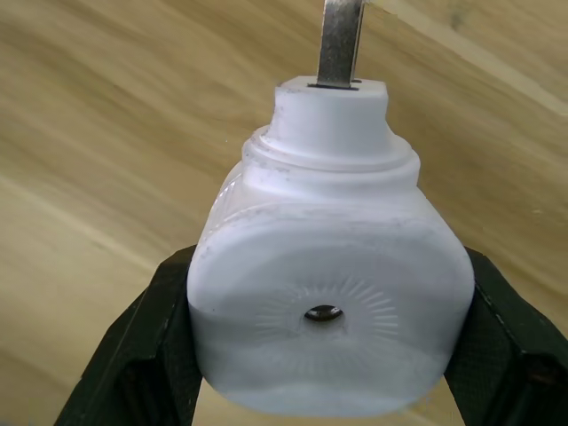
| measured depth of the white mosquito repellent heater @ column 327, row 292 (mm) | 66 |
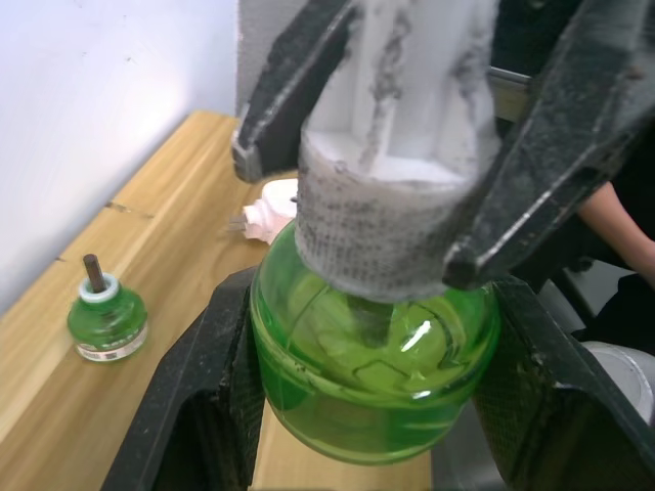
| measured depth of the white mosquito repellent heater @ column 271, row 210 (mm) | 335 |
